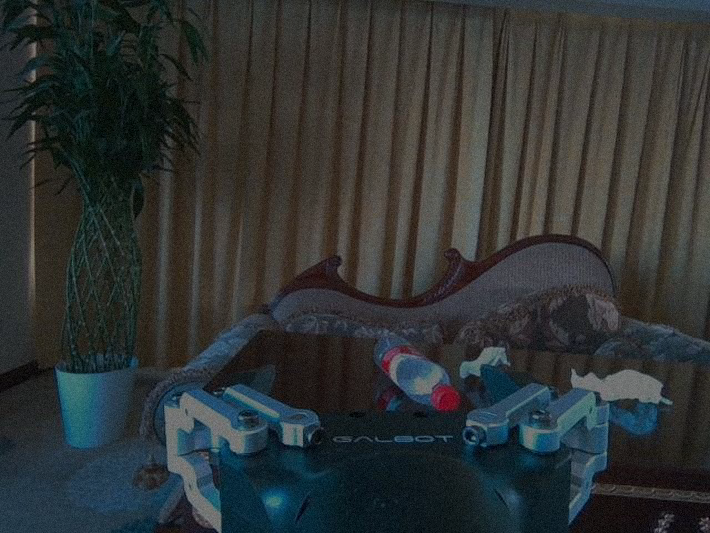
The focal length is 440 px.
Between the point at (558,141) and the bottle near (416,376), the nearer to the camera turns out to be the bottle near (416,376).
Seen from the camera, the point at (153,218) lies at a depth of 2.59 metres.
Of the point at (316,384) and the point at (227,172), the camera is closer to the point at (316,384).
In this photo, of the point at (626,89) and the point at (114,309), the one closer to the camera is the point at (114,309).
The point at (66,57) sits 1.73 metres from the camera.
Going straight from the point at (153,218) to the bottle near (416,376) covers 2.42 metres.
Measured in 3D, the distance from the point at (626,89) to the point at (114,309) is 3.07 metres.
